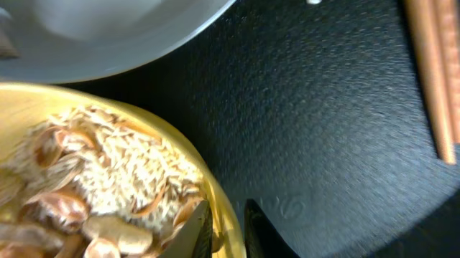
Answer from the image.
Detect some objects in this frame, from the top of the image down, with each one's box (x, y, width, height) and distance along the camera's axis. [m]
white plate: [0, 0, 235, 83]; 0.087 m
brown wooden chopstick: [405, 0, 51, 164]; 0.096 m
yellow bowl: [0, 82, 246, 176]; 0.089 m

